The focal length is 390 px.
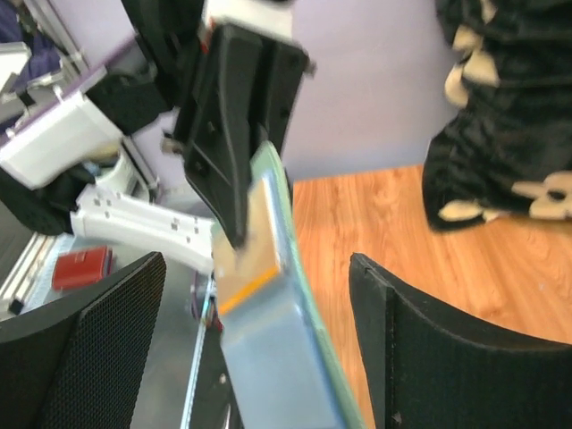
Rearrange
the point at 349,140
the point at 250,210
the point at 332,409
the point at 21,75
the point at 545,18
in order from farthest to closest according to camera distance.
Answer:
the point at 349,140 → the point at 21,75 → the point at 545,18 → the point at 250,210 → the point at 332,409

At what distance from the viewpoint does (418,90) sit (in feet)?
2.216

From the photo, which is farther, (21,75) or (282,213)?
(21,75)

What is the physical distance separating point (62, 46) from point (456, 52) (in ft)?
2.097

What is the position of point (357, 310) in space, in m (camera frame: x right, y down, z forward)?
(0.025, 0.034, 0.137)

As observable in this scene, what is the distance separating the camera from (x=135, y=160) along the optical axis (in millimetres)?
788

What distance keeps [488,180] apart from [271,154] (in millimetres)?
518

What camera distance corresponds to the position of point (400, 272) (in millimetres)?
598

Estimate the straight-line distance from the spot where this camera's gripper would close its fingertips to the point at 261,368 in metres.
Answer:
0.081

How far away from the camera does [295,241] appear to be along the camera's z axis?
0.188 m

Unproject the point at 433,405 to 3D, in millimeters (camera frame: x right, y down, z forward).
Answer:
(28, 36, 74)

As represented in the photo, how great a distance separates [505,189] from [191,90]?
52.9cm

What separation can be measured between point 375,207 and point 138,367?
0.619 m

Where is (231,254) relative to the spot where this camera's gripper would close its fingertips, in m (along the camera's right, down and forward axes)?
(-0.022, 0.005, 0.081)

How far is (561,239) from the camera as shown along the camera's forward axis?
57.8 centimetres

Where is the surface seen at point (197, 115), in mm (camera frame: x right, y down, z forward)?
(-56, -63, 243)

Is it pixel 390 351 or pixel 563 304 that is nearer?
pixel 390 351

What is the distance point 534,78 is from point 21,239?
2.466 metres

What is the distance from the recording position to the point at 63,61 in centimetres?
62.0

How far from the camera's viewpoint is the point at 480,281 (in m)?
0.561

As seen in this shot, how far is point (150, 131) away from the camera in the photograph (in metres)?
0.760

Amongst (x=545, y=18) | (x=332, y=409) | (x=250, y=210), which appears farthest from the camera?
(x=545, y=18)

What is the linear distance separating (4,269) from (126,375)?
238.1 cm

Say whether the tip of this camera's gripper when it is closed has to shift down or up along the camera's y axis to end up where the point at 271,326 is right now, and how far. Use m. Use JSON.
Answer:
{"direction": "down", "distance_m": 0.038}

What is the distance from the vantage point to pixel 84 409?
0.277 feet

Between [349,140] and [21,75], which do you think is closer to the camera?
[21,75]

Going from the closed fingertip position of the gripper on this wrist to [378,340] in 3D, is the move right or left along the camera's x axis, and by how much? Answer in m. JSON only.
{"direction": "right", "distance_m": 0.038}
